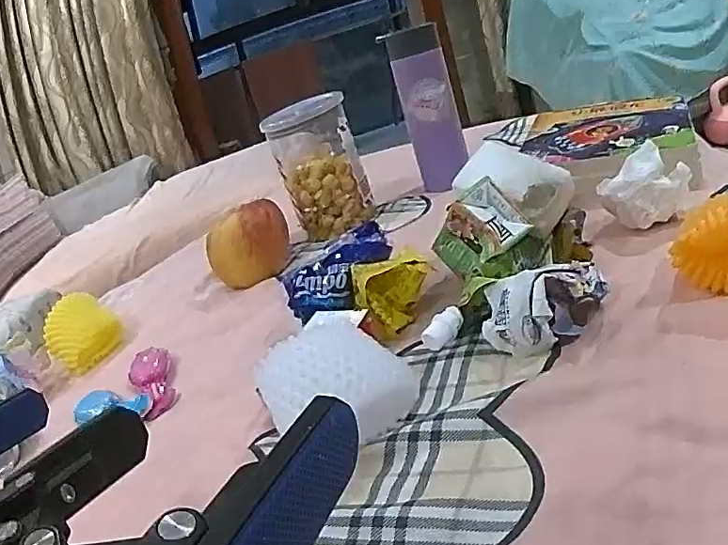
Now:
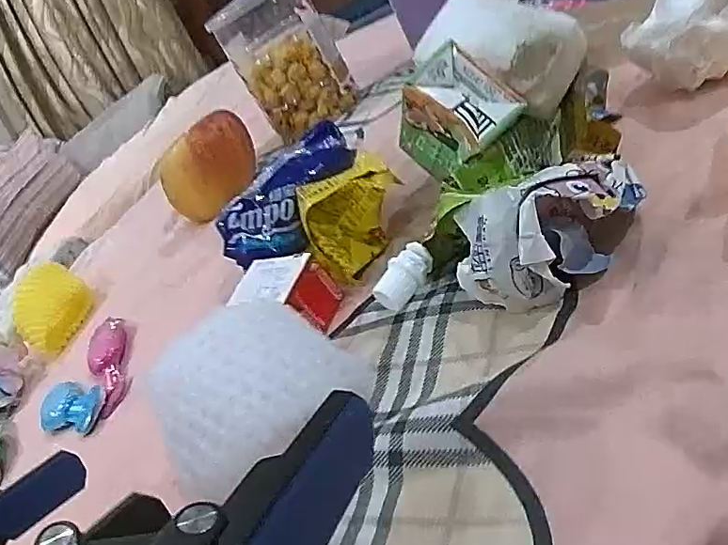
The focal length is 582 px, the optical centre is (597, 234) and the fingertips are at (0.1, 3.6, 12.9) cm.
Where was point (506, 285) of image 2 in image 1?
[517, 334]
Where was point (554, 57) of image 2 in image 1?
[553, 197]
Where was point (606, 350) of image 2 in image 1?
[579, 375]
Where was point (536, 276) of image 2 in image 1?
[538, 328]
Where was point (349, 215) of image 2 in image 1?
[395, 290]
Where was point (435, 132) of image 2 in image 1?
[466, 238]
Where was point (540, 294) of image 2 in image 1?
[538, 343]
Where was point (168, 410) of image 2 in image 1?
[283, 380]
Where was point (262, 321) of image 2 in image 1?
[350, 337]
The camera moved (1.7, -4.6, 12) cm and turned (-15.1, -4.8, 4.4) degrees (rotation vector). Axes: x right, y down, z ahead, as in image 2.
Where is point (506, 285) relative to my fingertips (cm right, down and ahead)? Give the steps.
Match in image 1: (517, 334)
Lens distortion: small
Without the rotation = (517, 334) rotated by (15.1, 4.8, -4.4) degrees = (569, 183)
Parallax in y = 183 - 285 = -102 px
Pixels from centre = 183 - 234 = -51 px
Depth = (focal length * move down - pixels from centre * move ahead) / parallax = (582 * (-4.6) - (-51) * 12) / (-102) = (-2677.2 - (-612)) / (-102) = -2065.2 / (-102) = 20.2 cm
Right of the camera = (x - centre x) * depth / focal length = (506 - 597) * 20.2 / 582 = -3.2 cm
Down from the camera = (y - centre y) * depth / focal length = (285 - 234) * 20.2 / 582 = 1.8 cm
Offset = (right, down, depth) - fingertips = (-3.2, 1.8, 20.2) - (0.1, 3.6, 12.9) = (-3.3, -1.8, 7.3) cm
Between the fingers? no
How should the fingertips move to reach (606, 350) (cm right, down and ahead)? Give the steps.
Match in image 1: (579, 375)
Lens distortion: small
Without the rotation = (579, 375) rotated by (15.1, 4.8, -4.4) degrees = (633, 218)
Parallax in y = 218 - 350 = -132 px
Pixels from centre = 218 - 234 = -16 px
Depth = (focal length * move down - pixels from centre * move ahead) / parallax = (582 * (-4.6) - (-16) * 12) / (-132) = (-2677.2 - (-192)) / (-132) = -2485.2 / (-132) = 18.8 cm
Right of the camera = (x - centre x) * depth / focal length = (606 - 597) * 18.8 / 582 = 0.3 cm
Down from the camera = (y - centre y) * depth / focal length = (350 - 234) * 18.8 / 582 = 3.7 cm
Offset = (right, down, depth) - fingertips = (0.3, 3.7, 18.8) - (0.1, 3.6, 12.9) = (0.2, 0.1, 5.9) cm
Between the fingers? no
